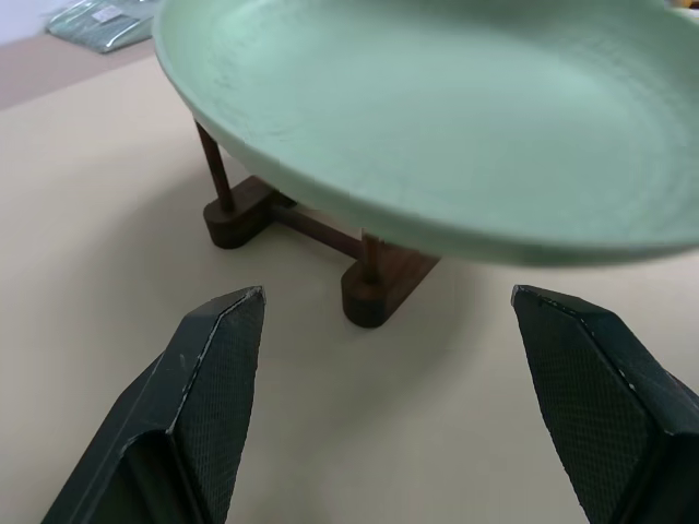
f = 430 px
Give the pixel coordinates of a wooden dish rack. (327, 235)
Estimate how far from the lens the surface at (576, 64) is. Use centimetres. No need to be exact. 19
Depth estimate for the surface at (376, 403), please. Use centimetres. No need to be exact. 16
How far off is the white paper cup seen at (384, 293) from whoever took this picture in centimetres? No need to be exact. No white paper cup in this image
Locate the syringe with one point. Not in frame
